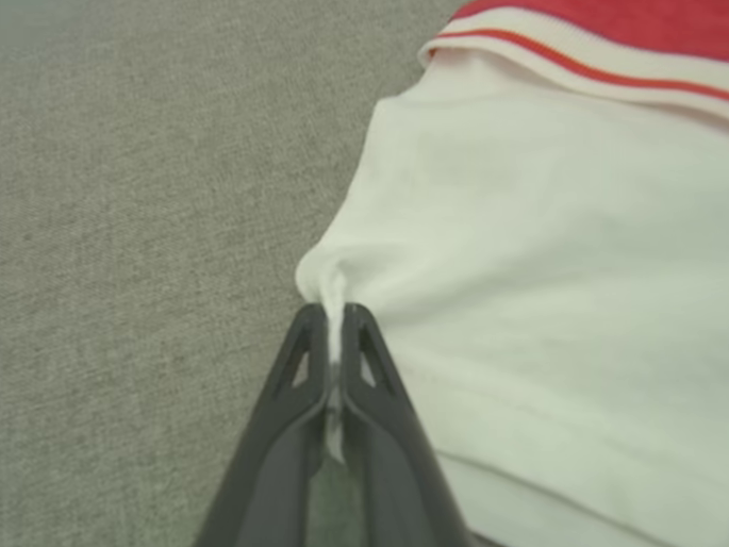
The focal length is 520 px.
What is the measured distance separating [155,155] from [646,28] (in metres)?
0.135

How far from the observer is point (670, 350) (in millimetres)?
98

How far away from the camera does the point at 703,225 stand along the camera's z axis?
106 mm

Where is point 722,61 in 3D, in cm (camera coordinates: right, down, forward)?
(8.1, -4.8, 12.5)

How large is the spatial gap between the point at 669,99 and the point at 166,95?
5.60 inches

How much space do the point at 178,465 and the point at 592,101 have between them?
4.85 inches

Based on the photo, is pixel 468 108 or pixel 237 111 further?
pixel 237 111

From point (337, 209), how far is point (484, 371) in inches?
2.13

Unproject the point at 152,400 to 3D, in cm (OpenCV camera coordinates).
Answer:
(-4.4, 2.7, 10.4)

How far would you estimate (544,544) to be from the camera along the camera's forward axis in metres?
0.088

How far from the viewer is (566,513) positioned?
9.0 centimetres

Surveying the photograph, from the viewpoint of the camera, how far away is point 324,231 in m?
0.126

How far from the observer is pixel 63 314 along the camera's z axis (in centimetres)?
11.8

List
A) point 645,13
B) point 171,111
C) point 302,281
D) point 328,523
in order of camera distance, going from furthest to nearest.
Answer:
point 171,111
point 645,13
point 302,281
point 328,523

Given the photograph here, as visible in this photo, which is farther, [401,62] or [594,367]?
[401,62]

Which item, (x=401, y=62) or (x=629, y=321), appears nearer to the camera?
(x=629, y=321)

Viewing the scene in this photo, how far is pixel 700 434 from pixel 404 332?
2.13 inches

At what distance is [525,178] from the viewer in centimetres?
11.7

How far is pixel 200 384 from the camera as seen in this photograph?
0.346ft

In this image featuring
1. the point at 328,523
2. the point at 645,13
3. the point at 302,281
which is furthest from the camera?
the point at 645,13

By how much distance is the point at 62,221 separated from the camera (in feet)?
0.447

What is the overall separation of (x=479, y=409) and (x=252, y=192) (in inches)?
3.13

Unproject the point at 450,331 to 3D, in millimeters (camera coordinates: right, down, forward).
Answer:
(17, 12, 106)
